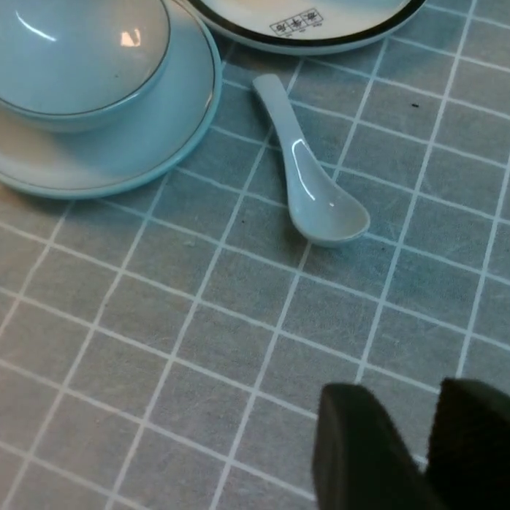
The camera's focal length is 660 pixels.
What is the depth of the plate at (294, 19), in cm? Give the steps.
Physical size ~ 13.6 cm
Opposite edges: (202, 19), (408, 19)
Size in the image = 408 - 202 = 206 px
Distance from the camera = focal length * physical size / size in the image = 660 * 13.6 / 206 = 43.6 cm
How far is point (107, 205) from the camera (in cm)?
41.3
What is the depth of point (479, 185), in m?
0.411
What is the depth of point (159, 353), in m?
0.370
